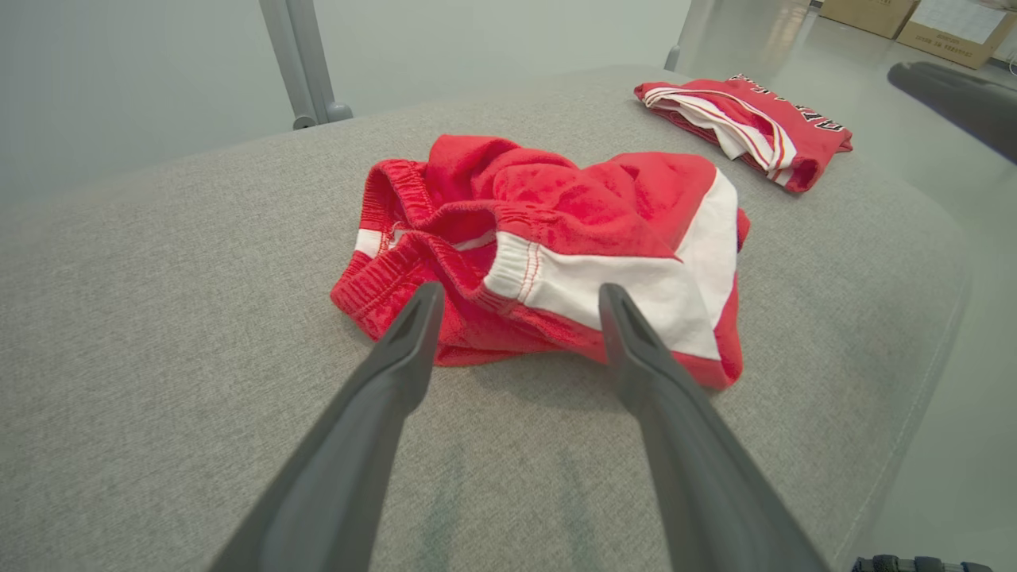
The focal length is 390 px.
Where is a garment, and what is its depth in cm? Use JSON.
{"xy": [506, 223], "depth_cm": 14.0}
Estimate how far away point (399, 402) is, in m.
0.078
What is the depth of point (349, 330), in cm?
19.7
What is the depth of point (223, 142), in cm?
57.6
